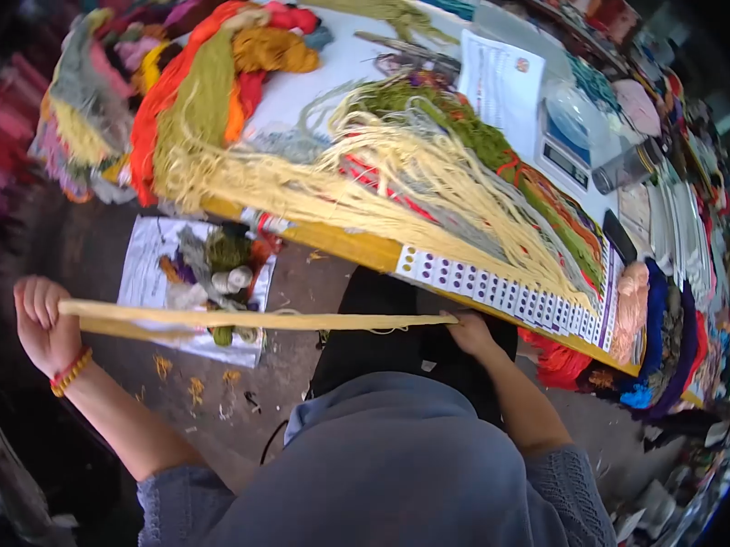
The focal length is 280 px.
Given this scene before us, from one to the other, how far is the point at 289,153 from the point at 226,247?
27.42 inches

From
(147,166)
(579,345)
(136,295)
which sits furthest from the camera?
(136,295)

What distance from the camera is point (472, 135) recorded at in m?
0.397

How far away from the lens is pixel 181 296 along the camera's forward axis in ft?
2.970

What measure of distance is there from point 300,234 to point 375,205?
11.3cm

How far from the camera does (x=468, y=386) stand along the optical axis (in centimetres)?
47.3

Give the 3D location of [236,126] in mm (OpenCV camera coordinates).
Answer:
(-211, -251, 389)

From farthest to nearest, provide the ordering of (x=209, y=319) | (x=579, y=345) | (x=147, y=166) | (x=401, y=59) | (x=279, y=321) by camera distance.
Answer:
(x=401, y=59) > (x=579, y=345) > (x=147, y=166) > (x=279, y=321) > (x=209, y=319)

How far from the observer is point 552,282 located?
0.416m

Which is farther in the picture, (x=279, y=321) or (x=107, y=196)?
(x=107, y=196)

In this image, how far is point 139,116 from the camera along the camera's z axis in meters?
0.300

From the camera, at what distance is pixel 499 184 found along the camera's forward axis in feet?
1.317

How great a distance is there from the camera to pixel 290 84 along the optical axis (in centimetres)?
43.4

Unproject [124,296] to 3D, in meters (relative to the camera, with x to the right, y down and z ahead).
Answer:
(-1.029, 0.089, 0.877)

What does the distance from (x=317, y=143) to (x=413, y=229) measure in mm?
208

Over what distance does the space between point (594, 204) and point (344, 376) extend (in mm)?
657

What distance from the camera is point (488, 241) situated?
0.409m

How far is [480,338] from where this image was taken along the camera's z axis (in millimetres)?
419

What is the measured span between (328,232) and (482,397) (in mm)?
396

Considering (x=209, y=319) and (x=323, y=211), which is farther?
(x=323, y=211)

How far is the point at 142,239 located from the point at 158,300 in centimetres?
29.8

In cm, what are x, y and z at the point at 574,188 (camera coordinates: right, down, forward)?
(44.2, -18.1, 45.1)

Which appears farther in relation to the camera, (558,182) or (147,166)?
(558,182)
